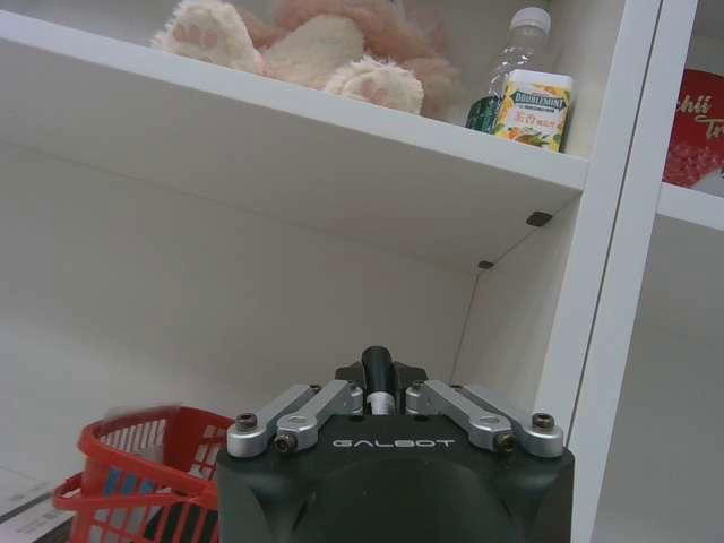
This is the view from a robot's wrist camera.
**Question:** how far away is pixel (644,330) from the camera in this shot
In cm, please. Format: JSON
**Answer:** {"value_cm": 44.7}

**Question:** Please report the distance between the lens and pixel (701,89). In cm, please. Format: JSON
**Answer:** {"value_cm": 41.0}

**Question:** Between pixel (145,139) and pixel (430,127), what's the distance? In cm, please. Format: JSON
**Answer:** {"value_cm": 24.1}

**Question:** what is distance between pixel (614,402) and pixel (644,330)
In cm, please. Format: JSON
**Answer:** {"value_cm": 29.4}

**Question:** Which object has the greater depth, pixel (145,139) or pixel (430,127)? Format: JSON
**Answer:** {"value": "pixel (145,139)"}

